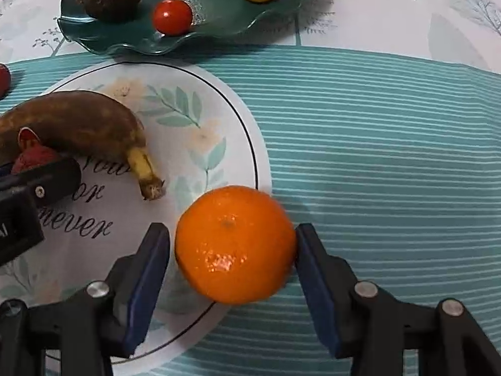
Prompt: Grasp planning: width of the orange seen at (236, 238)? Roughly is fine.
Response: 4 centimetres

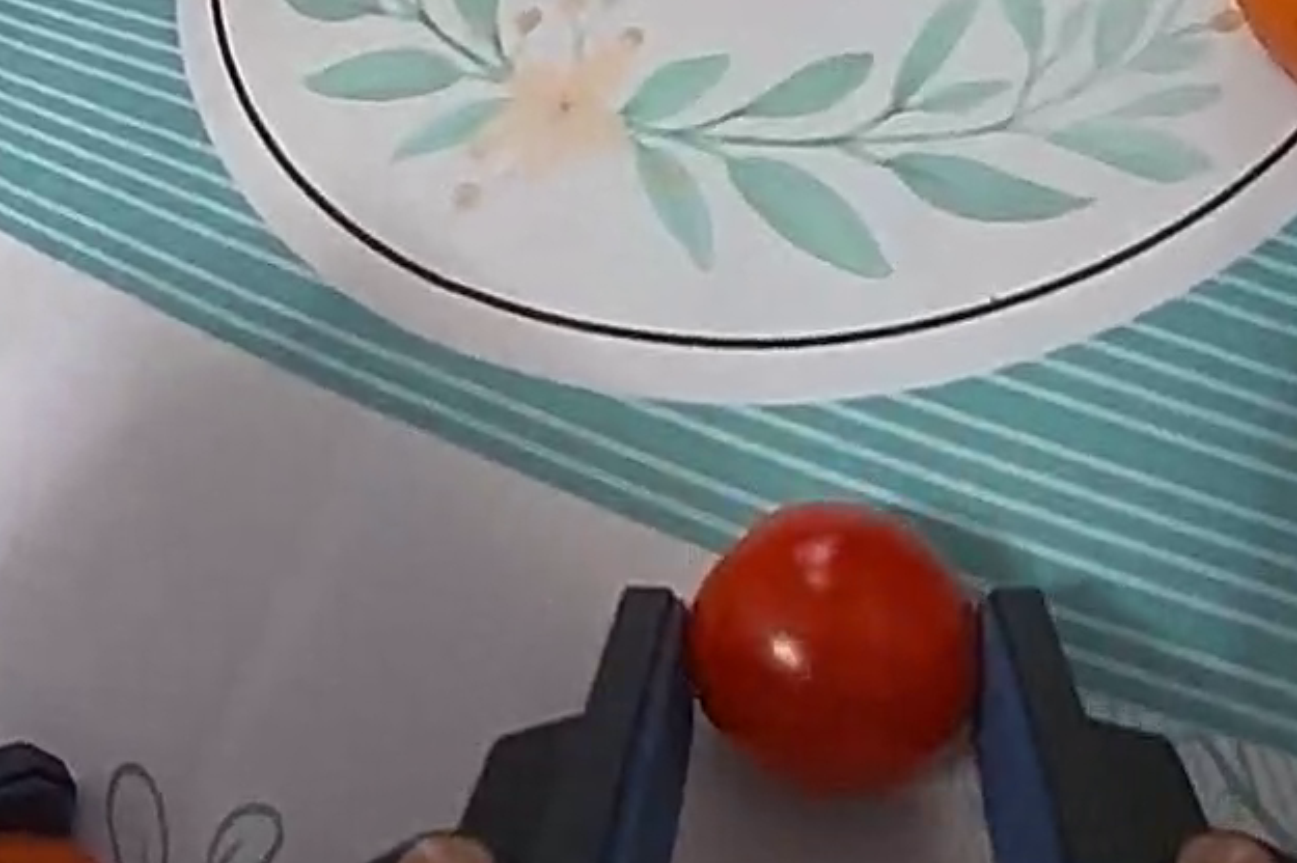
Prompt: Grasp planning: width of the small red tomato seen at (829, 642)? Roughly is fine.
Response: 3 centimetres

